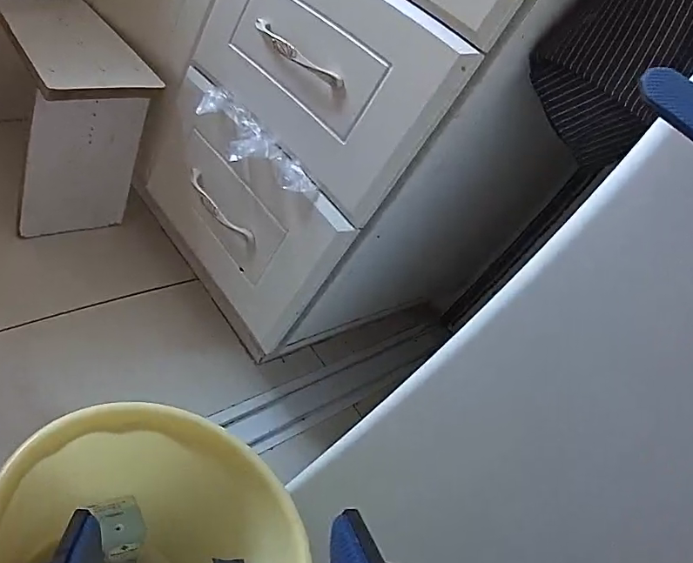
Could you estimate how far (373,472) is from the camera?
15.98 inches

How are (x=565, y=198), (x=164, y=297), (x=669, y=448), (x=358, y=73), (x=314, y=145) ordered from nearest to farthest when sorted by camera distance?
1. (x=669, y=448)
2. (x=358, y=73)
3. (x=314, y=145)
4. (x=164, y=297)
5. (x=565, y=198)

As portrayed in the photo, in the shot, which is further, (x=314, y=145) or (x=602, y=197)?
(x=314, y=145)

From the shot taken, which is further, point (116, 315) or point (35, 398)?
point (116, 315)

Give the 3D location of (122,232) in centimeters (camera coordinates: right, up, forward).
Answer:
(-35.2, 8.7, 81.0)

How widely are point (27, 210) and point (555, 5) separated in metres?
0.705

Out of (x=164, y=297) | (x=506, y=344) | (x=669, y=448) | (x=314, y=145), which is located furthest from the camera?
(x=164, y=297)

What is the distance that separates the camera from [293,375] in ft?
2.634

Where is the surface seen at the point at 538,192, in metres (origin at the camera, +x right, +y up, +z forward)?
(0.329, 0.158, 0.867)

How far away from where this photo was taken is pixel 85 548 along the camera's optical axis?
0.287 feet

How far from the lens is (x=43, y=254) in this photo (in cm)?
69.7

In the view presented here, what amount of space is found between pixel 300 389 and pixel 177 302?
22.6 cm

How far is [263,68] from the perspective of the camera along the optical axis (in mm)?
585

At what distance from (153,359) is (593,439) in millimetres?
567

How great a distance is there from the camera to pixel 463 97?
47.3cm

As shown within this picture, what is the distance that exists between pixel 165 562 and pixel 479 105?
20.20 inches

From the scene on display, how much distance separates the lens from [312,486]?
45.0 centimetres

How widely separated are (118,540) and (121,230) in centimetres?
55.6

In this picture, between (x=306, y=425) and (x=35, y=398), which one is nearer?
(x=35, y=398)

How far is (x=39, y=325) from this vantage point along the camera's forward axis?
61.9cm

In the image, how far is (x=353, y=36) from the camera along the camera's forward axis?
504mm

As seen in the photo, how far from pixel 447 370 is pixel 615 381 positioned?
0.373 ft

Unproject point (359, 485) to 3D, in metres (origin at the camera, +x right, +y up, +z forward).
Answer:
(0.015, -0.163, 0.417)
